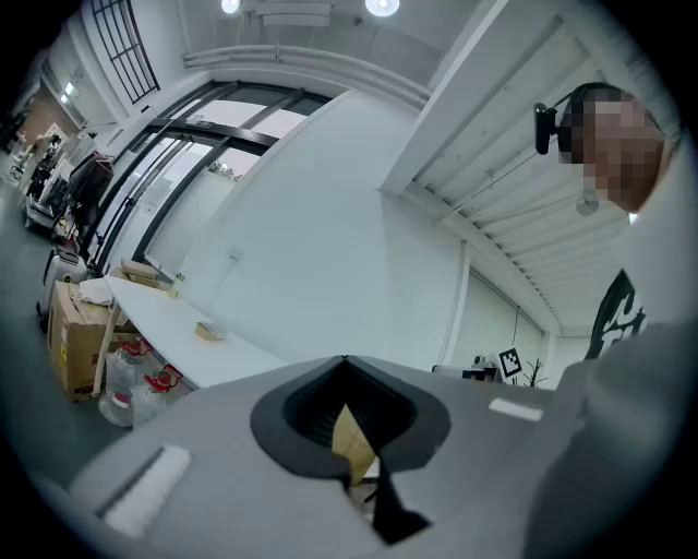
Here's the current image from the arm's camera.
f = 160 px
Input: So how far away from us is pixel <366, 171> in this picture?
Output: 1.5 m
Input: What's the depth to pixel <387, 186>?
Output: 1.4 m
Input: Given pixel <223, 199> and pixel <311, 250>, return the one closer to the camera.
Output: pixel <311, 250>
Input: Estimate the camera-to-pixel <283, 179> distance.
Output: 1.3 m
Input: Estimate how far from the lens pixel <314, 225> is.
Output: 1.2 m
